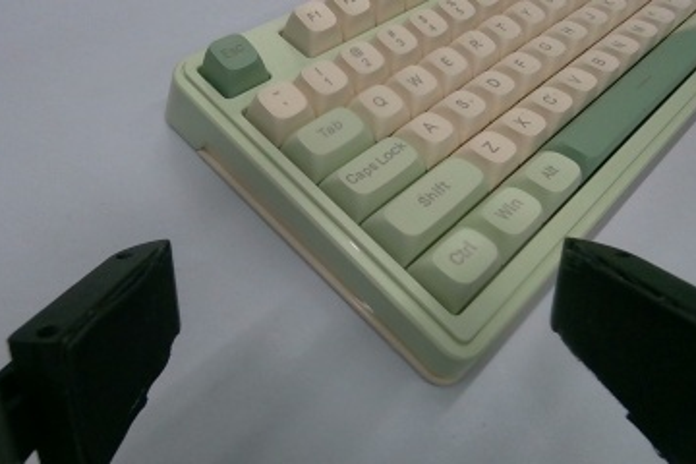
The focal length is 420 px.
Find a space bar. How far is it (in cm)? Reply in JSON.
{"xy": [592, 136], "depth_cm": 14.7}
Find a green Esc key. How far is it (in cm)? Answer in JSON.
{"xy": [234, 72], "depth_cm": 14.3}
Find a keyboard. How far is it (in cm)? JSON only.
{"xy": [434, 130], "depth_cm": 14.1}
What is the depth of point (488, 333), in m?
0.112
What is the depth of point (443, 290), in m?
0.113
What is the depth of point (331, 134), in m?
0.135
